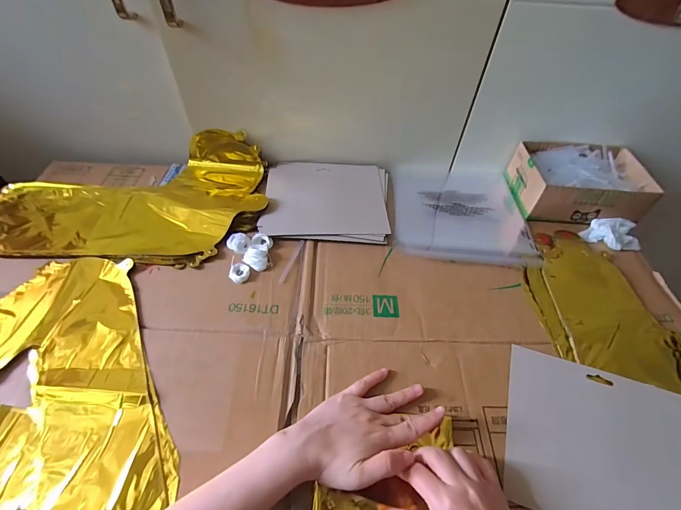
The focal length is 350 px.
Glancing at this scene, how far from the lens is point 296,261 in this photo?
50.1 cm

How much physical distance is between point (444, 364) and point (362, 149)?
1.406ft

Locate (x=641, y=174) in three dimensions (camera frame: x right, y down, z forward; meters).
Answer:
(0.487, -0.131, 0.562)

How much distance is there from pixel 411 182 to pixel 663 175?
18.44 inches

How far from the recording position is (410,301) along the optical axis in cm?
46.3

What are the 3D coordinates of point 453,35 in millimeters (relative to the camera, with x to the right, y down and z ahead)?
(176, -342, 539)

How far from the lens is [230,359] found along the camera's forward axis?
0.40 metres

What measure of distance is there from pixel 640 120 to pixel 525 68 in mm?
229

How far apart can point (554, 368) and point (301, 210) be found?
0.40m

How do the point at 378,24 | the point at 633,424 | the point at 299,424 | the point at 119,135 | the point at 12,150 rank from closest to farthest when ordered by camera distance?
the point at 299,424 < the point at 633,424 < the point at 378,24 < the point at 12,150 < the point at 119,135

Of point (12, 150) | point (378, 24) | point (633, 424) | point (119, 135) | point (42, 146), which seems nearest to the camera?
point (633, 424)

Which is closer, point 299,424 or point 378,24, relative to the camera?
point 299,424

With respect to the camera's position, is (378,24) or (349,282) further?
(378,24)

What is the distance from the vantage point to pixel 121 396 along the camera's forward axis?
1.219ft

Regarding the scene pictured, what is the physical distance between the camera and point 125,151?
3.715 feet

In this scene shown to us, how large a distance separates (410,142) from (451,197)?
0.457ft

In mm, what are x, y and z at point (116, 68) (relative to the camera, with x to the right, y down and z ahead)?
(-705, -588, 1094)

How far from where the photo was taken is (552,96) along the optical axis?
55.5 cm

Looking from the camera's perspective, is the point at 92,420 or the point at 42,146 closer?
the point at 92,420

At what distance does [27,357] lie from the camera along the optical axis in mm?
395

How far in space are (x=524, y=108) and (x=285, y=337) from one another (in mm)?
531

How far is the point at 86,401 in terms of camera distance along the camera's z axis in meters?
0.37

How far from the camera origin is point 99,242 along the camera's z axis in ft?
1.67
